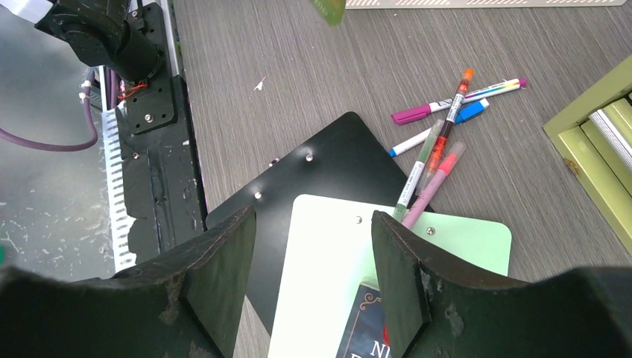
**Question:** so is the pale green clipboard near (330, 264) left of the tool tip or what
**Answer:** No

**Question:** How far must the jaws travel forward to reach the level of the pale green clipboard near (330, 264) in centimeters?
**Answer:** About 6.4 centimetres

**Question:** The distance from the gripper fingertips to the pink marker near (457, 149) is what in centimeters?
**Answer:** About 23.9 centimetres

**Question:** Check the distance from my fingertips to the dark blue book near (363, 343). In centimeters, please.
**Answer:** About 20.9 centimetres

